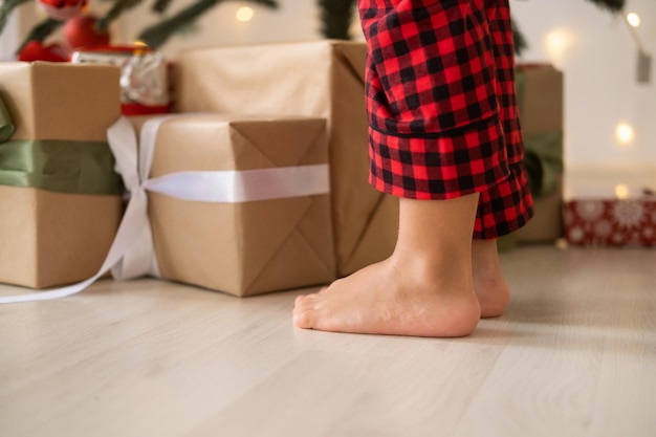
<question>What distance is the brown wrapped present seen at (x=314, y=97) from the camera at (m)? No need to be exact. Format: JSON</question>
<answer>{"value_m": 1.5}</answer>
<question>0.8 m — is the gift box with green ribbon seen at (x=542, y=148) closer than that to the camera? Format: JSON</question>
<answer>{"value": false}</answer>
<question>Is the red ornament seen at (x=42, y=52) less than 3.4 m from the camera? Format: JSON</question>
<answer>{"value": true}</answer>
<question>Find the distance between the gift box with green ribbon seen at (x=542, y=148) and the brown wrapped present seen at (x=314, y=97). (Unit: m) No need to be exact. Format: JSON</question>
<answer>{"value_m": 0.4}</answer>
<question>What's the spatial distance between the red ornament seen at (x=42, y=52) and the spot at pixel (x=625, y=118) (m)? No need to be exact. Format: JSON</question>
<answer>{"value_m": 1.1}</answer>
